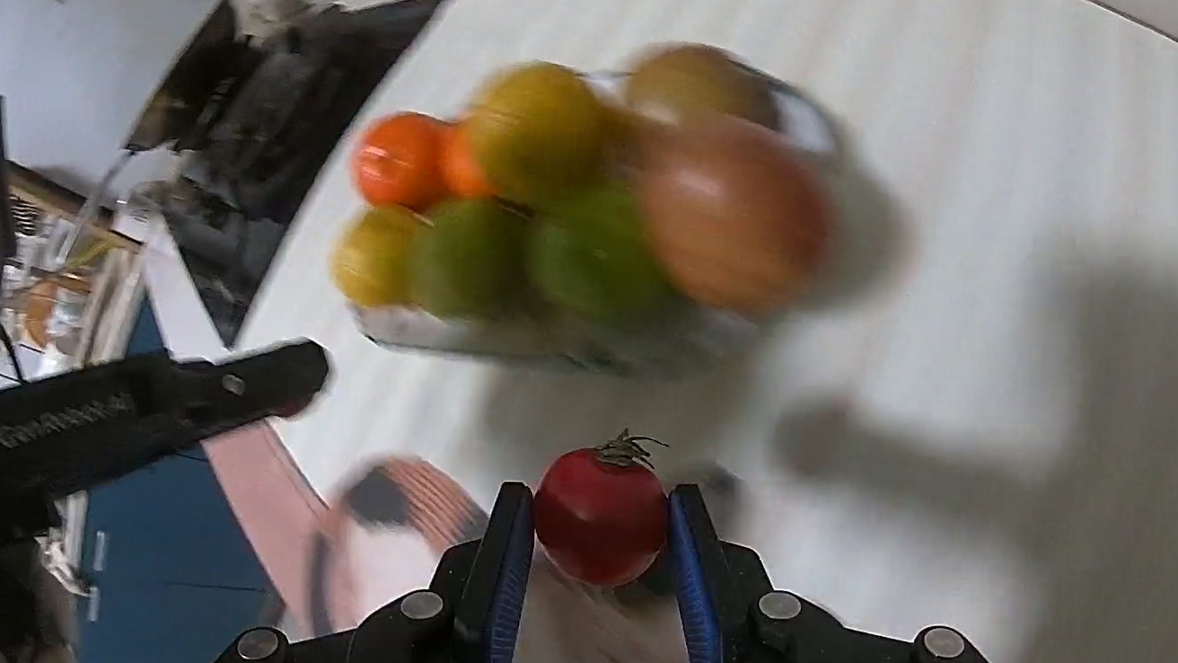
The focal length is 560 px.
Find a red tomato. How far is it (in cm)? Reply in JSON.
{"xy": [599, 527], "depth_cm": 11.6}
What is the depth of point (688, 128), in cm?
16.4
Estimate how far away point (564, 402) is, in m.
0.251
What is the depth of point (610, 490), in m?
0.119
